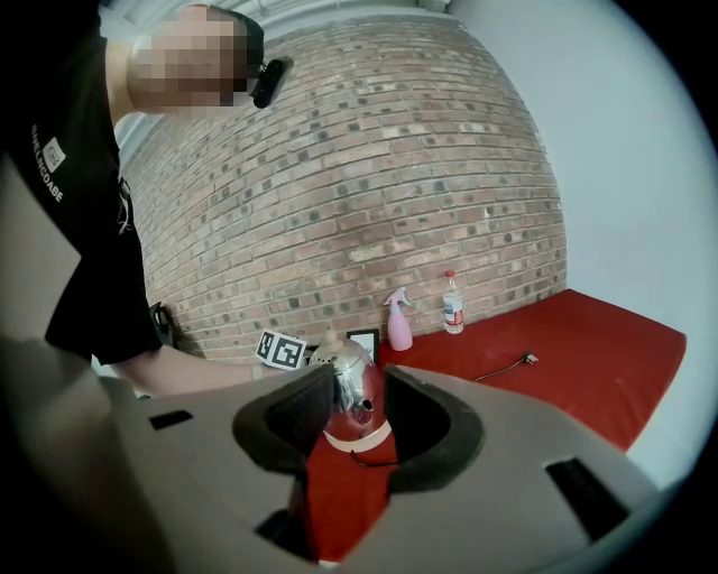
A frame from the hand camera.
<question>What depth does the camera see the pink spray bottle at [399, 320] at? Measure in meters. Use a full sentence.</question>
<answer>The distance from the camera to the pink spray bottle at [399, 320] comes out to 0.549 meters.</answer>
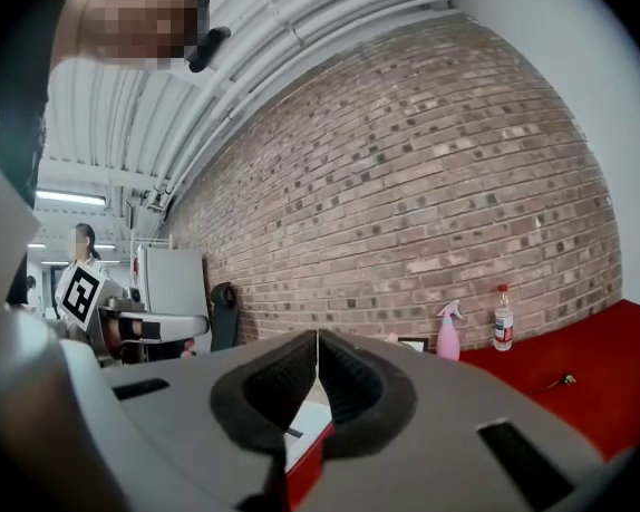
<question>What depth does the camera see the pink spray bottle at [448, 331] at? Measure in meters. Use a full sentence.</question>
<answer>The distance from the camera to the pink spray bottle at [448, 331] comes out to 0.463 meters.</answer>
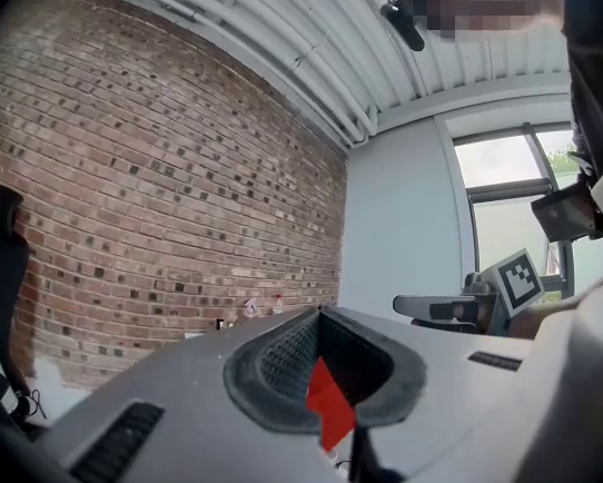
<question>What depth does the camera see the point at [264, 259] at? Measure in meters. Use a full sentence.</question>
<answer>The distance from the camera to the point at [264, 259] comes out to 1.047 meters.</answer>
